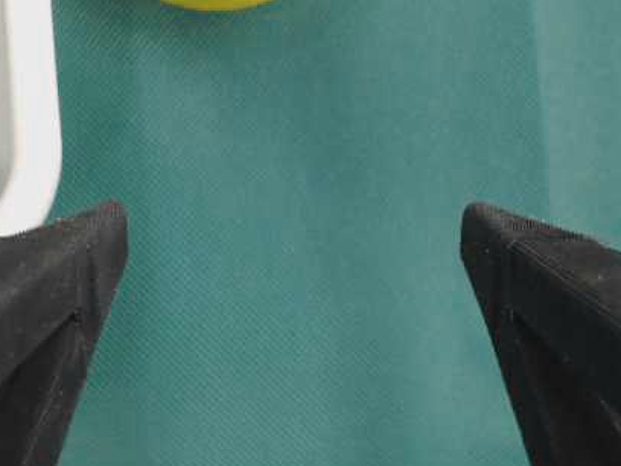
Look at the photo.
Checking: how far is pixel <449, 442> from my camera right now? Close to 249mm.
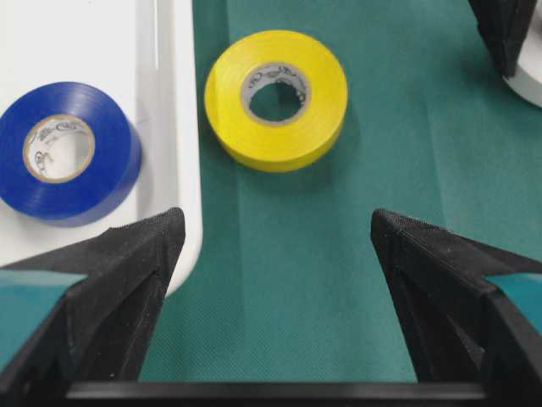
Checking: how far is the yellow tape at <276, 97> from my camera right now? Close to 296mm.
